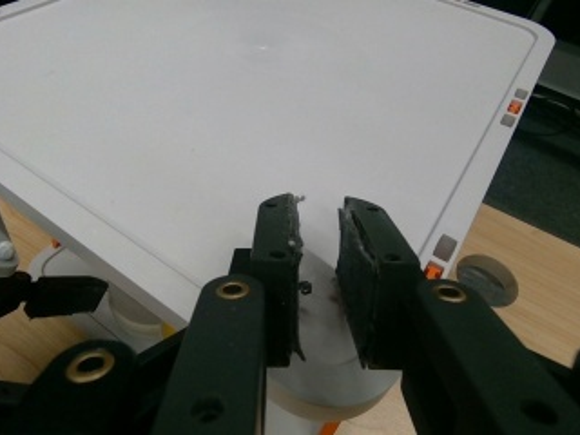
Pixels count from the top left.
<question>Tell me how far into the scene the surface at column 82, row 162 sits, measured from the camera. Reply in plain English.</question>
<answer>The surface at column 82, row 162 sits 13.7 cm from the camera.</answer>
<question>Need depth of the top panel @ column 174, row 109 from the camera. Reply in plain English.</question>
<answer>The camera is separated from the top panel @ column 174, row 109 by 16.1 cm.</answer>
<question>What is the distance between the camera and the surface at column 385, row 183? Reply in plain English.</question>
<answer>The surface at column 385, row 183 has a depth from the camera of 14.4 cm.</answer>
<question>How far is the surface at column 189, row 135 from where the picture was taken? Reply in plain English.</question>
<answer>In this image, the depth of the surface at column 189, row 135 is roughly 15.2 cm.</answer>
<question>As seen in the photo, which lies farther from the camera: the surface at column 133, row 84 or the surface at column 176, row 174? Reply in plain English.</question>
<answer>Of the surface at column 133, row 84 and the surface at column 176, row 174, the more distant from the viewpoint is the surface at column 133, row 84.</answer>
